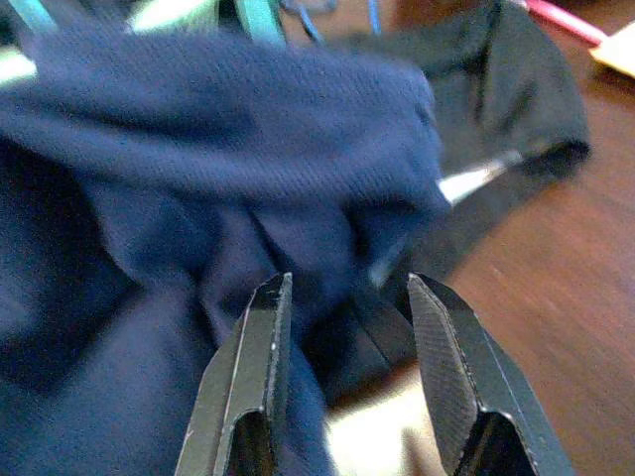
- Where along the depth axis is pixel (293, 168), counting from the camera? Tell me briefly.
- 4.1 inches from the camera.
- I'd like the distance from the camera to pixel (486, 288). Tell me briefly.
- Close to 7.9 inches.
- So how far away from us is pixel (217, 260) in this picture? Tell me briefly.
- Around 4.9 inches.
- Is pixel (224, 79) farther from the camera than pixel (26, 420), or is it the other way around? Answer in a sentence.
- I think pixel (26, 420).
- Between pixel (486, 288) and pixel (224, 79), how far is it? Tell me briefly.
- Straight line: 6.4 inches.
- How far off is pixel (444, 409) from whoever took this picture? Tell me briefly.
- Close to 3.2 inches.
